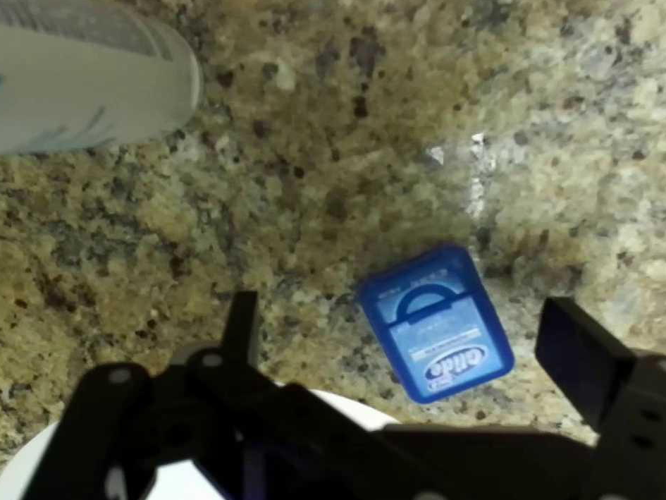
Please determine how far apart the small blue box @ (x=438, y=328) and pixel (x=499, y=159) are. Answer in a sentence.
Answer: It comes to 6cm.
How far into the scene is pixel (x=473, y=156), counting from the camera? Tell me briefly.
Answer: Estimated at 18cm.
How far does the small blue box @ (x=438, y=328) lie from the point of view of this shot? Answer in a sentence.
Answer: The camera is 18cm from the small blue box @ (x=438, y=328).
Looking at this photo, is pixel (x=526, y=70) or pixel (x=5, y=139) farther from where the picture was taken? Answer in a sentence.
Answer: Pixel (x=526, y=70) sits farther back.
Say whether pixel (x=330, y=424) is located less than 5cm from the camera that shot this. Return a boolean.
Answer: false
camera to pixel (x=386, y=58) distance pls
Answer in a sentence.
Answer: The depth is 17cm.
